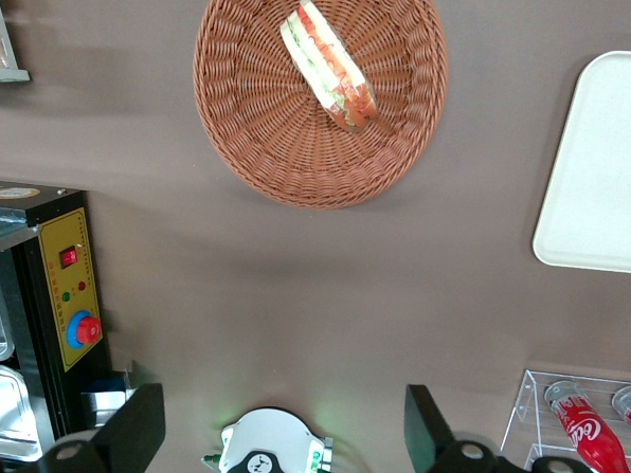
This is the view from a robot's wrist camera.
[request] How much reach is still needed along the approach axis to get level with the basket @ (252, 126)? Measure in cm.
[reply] 40.9 centimetres
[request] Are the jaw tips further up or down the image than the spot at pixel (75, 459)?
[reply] up
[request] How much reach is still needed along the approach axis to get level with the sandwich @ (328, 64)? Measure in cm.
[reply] 28.9 centimetres
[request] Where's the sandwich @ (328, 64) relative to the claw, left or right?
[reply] right
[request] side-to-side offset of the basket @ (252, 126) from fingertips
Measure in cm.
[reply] left by 7.2 centimetres
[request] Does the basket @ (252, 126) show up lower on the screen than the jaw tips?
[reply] no
